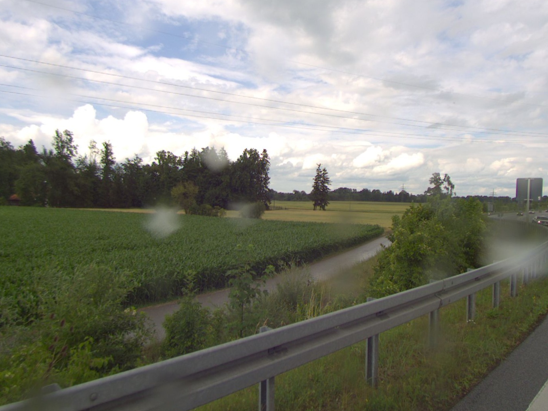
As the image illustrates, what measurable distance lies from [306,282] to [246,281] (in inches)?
329

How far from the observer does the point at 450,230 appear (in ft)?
42.2

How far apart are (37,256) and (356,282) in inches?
909

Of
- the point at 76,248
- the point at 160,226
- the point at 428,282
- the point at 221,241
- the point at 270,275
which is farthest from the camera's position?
the point at 160,226

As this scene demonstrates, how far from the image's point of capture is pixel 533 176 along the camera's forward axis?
50.4 feet

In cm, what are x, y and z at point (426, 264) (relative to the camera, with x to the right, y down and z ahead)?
(412, 153, 1101)

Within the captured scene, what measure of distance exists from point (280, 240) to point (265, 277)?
33.8ft

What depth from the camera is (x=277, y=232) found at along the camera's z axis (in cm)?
4963

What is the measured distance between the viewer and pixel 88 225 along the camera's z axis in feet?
182

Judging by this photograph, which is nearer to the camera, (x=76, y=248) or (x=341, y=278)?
(x=341, y=278)

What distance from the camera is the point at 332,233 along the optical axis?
156 ft

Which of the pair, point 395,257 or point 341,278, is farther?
point 341,278

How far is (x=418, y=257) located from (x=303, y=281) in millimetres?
10567

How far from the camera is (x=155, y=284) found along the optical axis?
22.3 metres

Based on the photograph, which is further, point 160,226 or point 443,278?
point 160,226

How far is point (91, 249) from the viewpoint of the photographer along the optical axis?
3312 centimetres

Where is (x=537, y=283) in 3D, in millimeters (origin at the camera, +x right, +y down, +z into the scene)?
(5397, 1535, 8402)

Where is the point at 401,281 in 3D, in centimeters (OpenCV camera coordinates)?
(371, 213, 1182)

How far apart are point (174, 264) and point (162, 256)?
2521 millimetres

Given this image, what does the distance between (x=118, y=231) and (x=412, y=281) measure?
42.2 m

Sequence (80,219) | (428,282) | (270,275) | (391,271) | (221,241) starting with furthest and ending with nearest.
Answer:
(80,219) → (221,241) → (270,275) → (391,271) → (428,282)

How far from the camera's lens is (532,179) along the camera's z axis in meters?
15.4

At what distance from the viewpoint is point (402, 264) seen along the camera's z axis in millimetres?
11275
